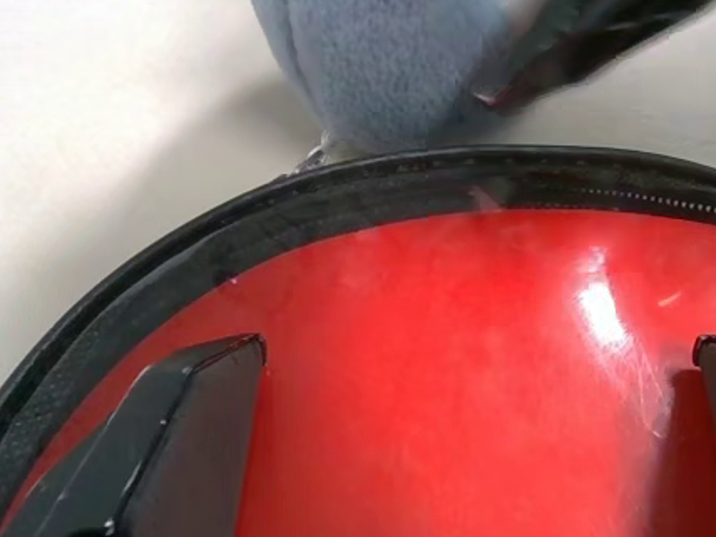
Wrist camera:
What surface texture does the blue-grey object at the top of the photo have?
Soft and fuzzy
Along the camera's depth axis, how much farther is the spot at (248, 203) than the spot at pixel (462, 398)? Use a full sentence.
Behind the spot at pixel (462, 398), at a greater camera distance, sits the spot at (248, 203), by 2.5 centimetres.
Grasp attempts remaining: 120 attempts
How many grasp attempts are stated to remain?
120 attempts
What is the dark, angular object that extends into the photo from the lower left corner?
It appears to be one of the gripper's fingers.
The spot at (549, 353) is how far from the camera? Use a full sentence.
The picture puts the spot at (549, 353) at a depth of 10.6 centimetres.
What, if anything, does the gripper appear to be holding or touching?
Its fingers are at a glossy red object with a black rim, although a firm grip cannot be confirmed.
